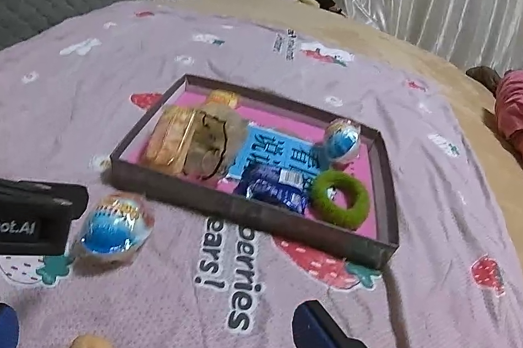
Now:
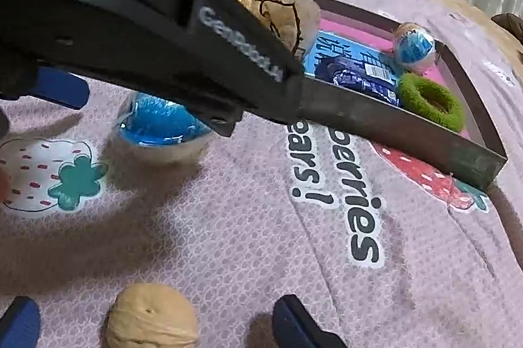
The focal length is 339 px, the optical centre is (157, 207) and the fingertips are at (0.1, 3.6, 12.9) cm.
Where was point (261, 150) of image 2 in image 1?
[181, 246]
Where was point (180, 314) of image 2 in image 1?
out of view
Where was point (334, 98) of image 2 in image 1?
[244, 205]
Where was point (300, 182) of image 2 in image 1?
[202, 272]
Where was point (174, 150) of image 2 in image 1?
[114, 255]
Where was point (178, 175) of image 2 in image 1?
[119, 266]
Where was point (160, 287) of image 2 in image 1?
[99, 337]
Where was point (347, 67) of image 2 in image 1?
[262, 175]
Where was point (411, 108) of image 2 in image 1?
[315, 207]
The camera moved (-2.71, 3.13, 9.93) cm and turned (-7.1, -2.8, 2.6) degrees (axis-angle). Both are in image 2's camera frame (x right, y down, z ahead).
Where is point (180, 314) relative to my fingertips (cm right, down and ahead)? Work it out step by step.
In image 1: out of view, so can't triangulate
Estimated depth ≈ 11.3 cm
Right of the camera = (x - centre x) × depth / focal length = (180 - 157) × 11.3 / 339 = 0.8 cm
Down from the camera = (y - centre y) × depth / focal length = (314 - 207) × 11.3 / 339 = 3.6 cm
From the fingertips = (right, down, depth) - fingertips = (0.8, 3.6, 11.3) - (0.1, 3.6, 12.9) = (0.7, 0.0, -1.6) cm
Would the fingertips close on that exact spot? yes
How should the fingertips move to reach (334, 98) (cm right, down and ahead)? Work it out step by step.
In image 1: (244, 205)
Lens distortion: too large to triangulate
Estimated depth ≈ 19.7 cm
Right of the camera ≈ 11.9 cm
Down from the camera ≈ -7.4 cm
From the fingertips = (right, down, depth) - fingertips = (11.9, -7.4, 19.7) - (0.1, 3.6, 12.9) = (11.8, -11.0, 6.8) cm
Would the fingertips close on that exact spot? no
